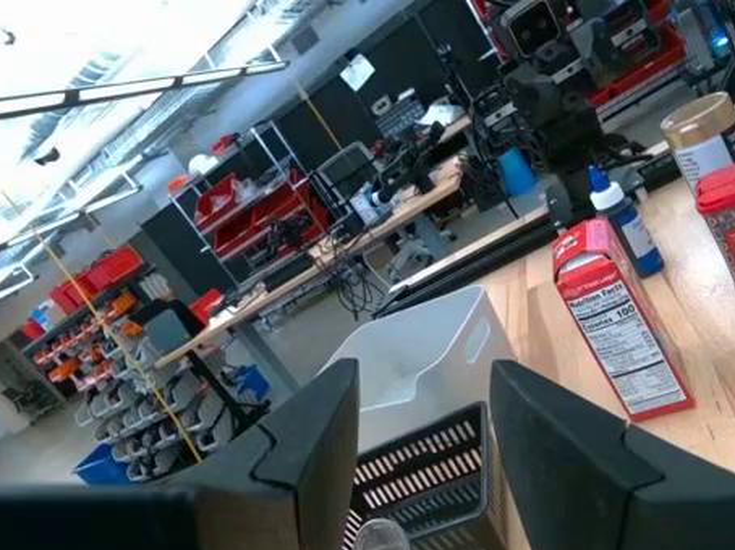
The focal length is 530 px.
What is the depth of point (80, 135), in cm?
455.2
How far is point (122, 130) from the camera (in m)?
4.689
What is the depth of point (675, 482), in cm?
5.9
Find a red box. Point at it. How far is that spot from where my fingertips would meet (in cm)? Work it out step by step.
Where the fingertips would meet: pixel (428, 387), depth ≈ 11.0 cm
Red box: pixel (596, 280), depth ≈ 31.7 cm
Forward = object depth - fingertip depth = 31.7 - 11.0 = 20.7 cm
Right of the fingertips ≈ 12.1 cm
Down from the fingertips ≈ -2.8 cm
Distance = √(forward² + right² + down²) = √(20.7² + 12.1² + (-2.8)²) = 24.1 cm
